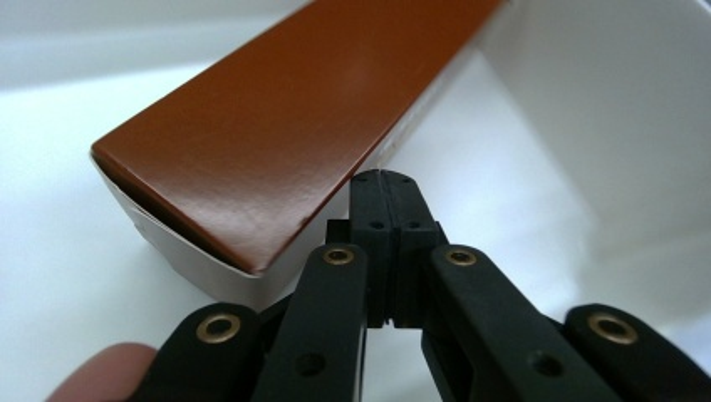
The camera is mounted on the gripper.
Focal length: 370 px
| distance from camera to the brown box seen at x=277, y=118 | 85 mm |
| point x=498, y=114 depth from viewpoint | 192 mm |
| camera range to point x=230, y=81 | 86 mm |
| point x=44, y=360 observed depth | 105 mm |
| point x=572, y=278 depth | 156 mm |
